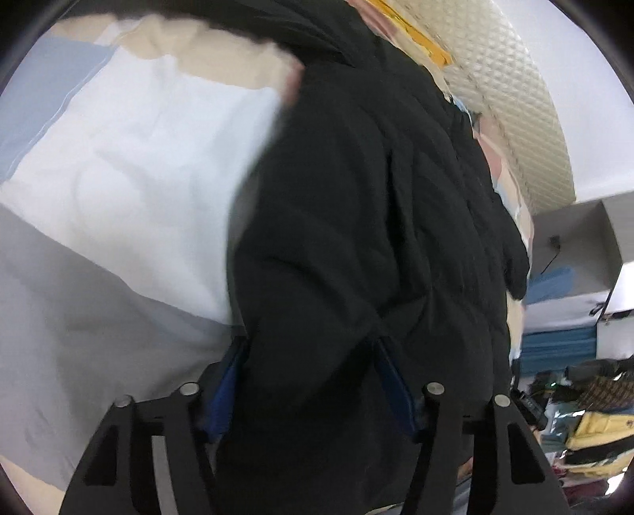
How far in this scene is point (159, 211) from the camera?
0.092m

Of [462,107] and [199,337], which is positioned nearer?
[199,337]

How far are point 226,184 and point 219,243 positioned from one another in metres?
0.032

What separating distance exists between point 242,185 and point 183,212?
3.5cm

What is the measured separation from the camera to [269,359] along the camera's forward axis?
9.3 cm

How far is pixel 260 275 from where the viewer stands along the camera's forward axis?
107 millimetres

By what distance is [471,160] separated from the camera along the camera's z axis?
36.1 centimetres

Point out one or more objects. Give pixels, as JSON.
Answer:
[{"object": "black jacket", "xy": [377, 206]}, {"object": "headboard", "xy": [515, 99]}]

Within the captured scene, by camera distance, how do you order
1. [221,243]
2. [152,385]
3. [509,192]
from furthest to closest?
[509,192] > [221,243] > [152,385]

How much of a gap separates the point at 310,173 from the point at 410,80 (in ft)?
0.965

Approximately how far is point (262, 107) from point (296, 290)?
12.6 cm

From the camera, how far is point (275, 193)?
0.119m

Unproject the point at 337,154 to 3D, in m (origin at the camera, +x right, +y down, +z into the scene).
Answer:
(0.013, -0.069, 0.125)

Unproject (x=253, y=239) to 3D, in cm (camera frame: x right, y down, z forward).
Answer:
(-2.9, -1.8, 11.2)

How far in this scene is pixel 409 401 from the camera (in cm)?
6.9

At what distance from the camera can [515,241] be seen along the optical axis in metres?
0.463

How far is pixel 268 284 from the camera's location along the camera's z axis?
0.342 feet

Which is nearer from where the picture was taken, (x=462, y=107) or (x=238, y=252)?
(x=238, y=252)
